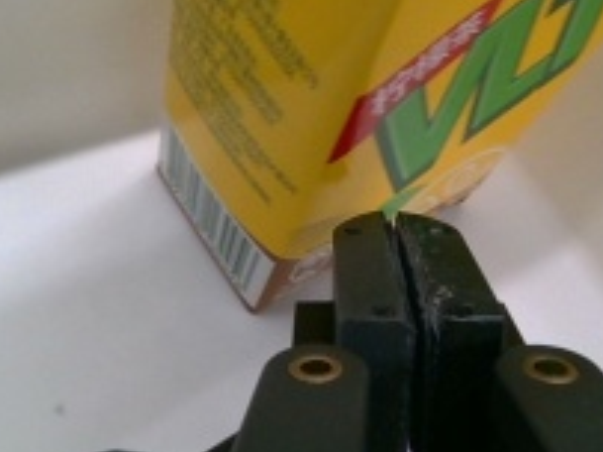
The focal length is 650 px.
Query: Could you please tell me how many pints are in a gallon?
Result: 8 pints
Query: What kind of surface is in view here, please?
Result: A plain white surface.
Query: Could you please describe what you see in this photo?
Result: A yellow carton with large green lettering and a red banner stands tilted in the view, with a barcode along the lower edge of one side. The black jaws of a gripper are in the foreground, in front of a plain, pale background.
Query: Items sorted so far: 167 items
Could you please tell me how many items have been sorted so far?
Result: 167 items
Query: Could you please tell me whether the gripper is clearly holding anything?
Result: No, its jaws look closed and empty.
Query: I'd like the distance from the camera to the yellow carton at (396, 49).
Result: 0.077 metres
